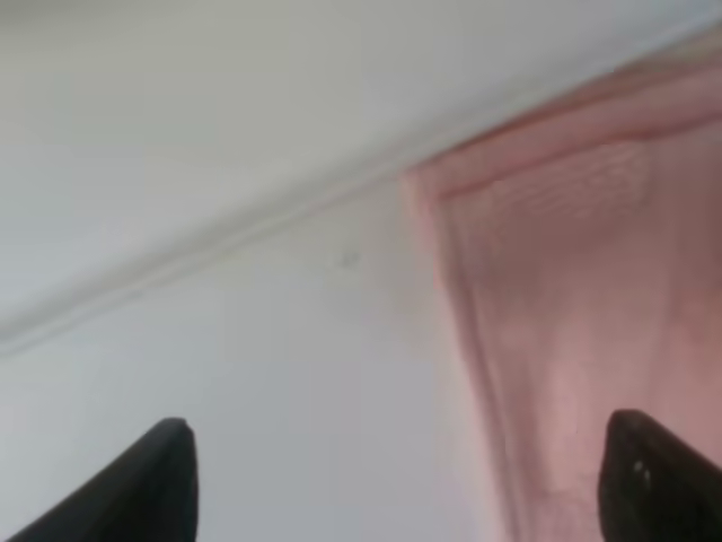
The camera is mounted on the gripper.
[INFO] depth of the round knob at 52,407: Round knob not visible
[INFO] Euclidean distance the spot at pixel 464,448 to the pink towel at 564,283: 51mm
